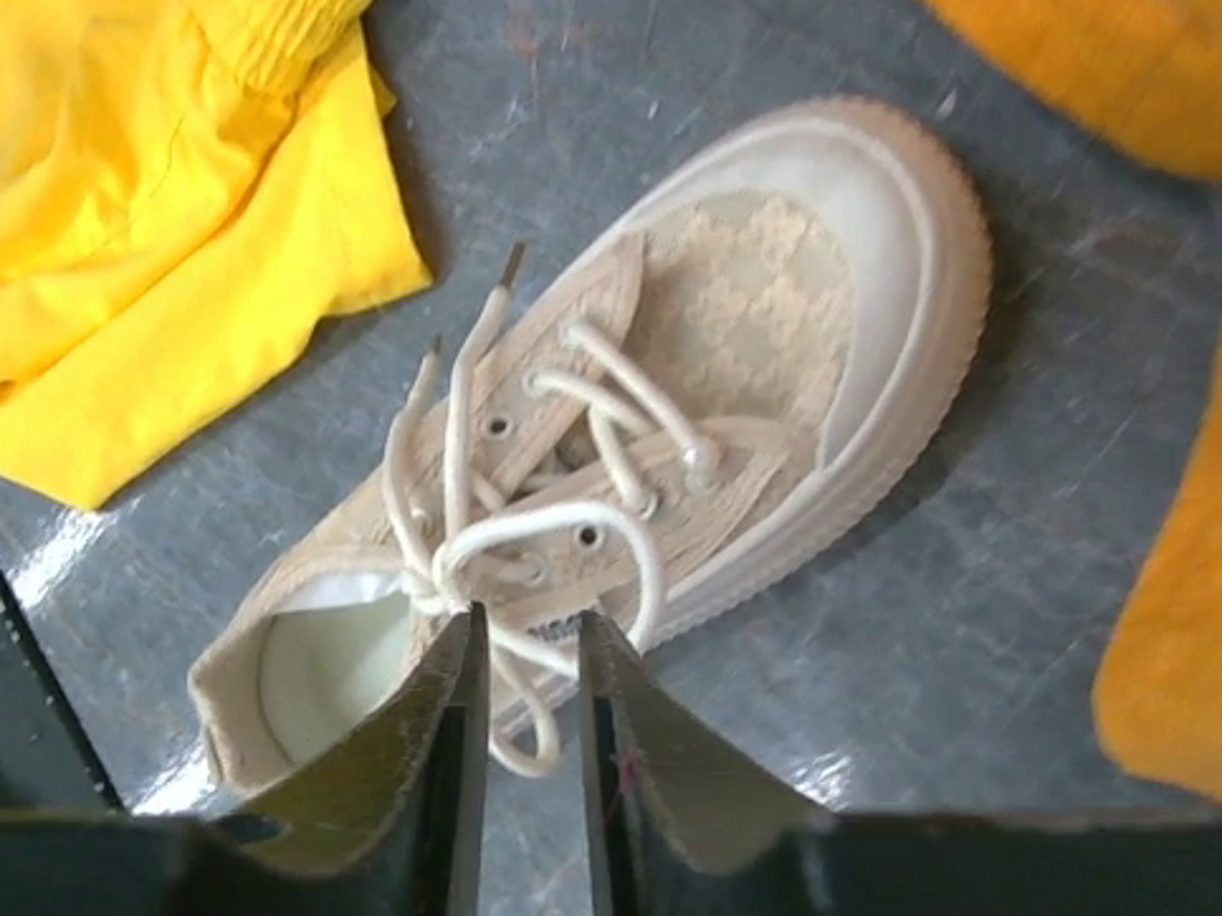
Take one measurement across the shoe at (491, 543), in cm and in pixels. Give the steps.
True size ≈ 23.4 cm
Edges: (213, 769), (956, 168)
Size in the image = sqrt((956 - 213)^2 + (769 - 168)^2) = 956 px
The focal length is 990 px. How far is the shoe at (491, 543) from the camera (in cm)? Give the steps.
Distance from the camera = focal length * true size / size in the image = 990 * 23.4 / 956 = 24.2 cm
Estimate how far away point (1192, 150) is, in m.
0.214
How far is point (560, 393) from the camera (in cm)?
24.5
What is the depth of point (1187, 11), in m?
0.185
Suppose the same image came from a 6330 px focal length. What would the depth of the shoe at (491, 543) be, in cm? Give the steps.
Distance from the camera = focal length * true size / size in the image = 6330 * 23.4 / 956 = 154.9 cm
